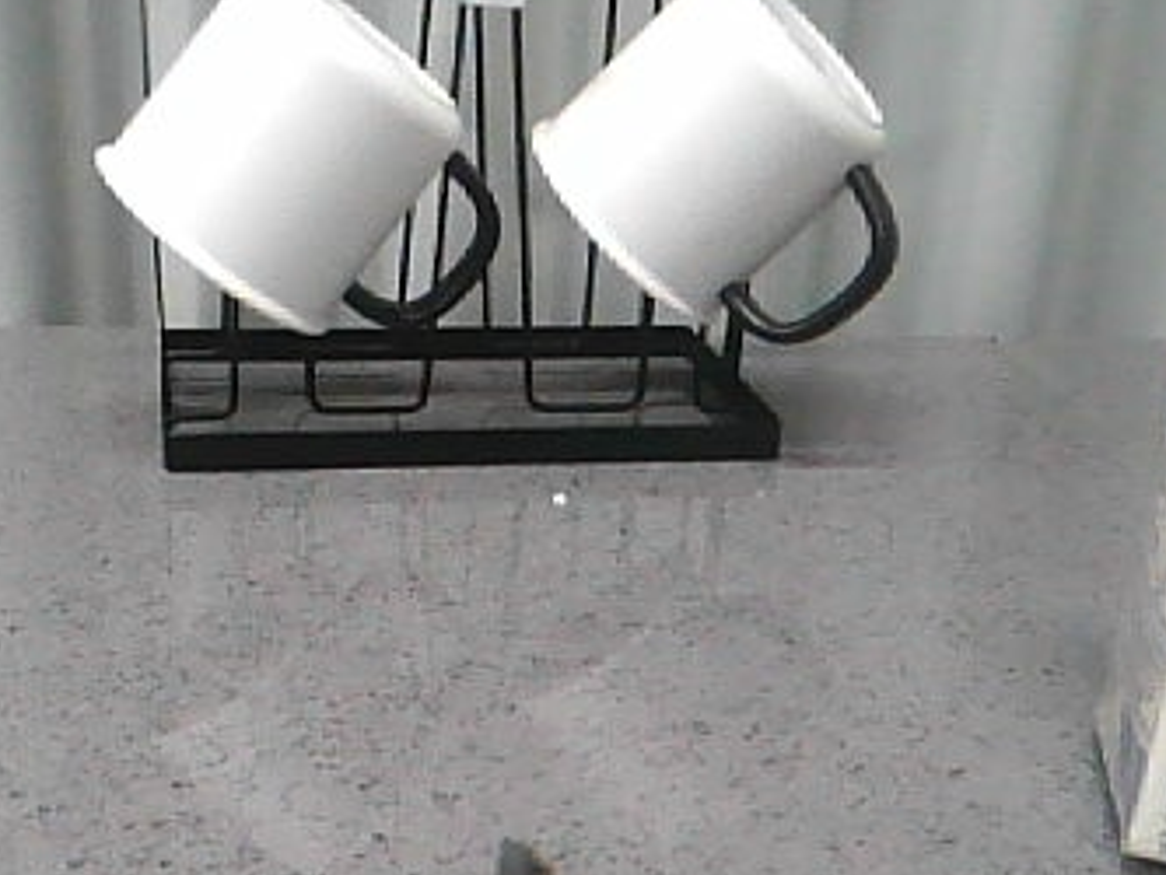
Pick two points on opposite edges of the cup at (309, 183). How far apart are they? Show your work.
Physical size ≈ 9.2 cm
Edge pixels: (221, 289), (412, 61)
Apparent size = √((412 - 221)² + (289 - 61)²) = 297 px
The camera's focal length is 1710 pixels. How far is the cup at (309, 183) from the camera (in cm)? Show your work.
Depth = focal length × physical size / apparent size = 1710 × 9.2 / 297 = 53.0 cm
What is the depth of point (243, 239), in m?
0.536
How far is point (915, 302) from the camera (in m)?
0.814
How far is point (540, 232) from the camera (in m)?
0.749
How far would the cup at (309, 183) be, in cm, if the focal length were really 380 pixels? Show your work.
Depth = focal length × physical size / apparent size = 380 × 9.2 / 297 = 11.8 cm
